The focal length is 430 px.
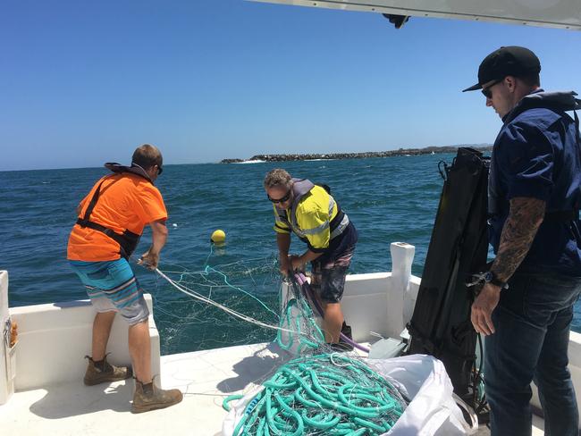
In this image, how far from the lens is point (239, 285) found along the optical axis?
264 inches

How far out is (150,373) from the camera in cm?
274

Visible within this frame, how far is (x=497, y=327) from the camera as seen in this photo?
68.9 inches

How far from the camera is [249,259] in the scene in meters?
8.71

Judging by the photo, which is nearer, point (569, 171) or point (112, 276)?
point (569, 171)

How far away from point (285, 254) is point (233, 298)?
10.5 feet

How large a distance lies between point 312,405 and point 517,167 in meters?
1.25

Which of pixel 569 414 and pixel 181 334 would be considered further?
pixel 181 334

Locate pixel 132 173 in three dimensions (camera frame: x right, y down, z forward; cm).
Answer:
(-103, -29, 277)

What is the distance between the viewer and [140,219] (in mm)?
2770

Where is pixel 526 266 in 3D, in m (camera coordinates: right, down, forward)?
(0.92, 0.19, 1.66)

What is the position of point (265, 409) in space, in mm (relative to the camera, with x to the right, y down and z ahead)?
(-106, 828, 1839)

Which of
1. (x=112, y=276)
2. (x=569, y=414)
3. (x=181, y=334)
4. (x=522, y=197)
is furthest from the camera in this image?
(x=181, y=334)

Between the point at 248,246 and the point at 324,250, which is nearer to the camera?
the point at 324,250

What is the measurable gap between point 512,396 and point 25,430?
2.65 m

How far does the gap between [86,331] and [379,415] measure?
222 centimetres

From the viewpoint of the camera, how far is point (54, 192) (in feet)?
103

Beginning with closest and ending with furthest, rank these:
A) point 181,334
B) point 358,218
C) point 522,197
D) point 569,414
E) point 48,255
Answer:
point 522,197 < point 569,414 < point 181,334 < point 48,255 < point 358,218

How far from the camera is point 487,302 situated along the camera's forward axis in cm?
168

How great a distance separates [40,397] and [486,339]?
2.82m

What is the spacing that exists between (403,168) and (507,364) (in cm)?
4596

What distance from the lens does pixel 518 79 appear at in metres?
1.77

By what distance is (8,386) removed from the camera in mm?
2801
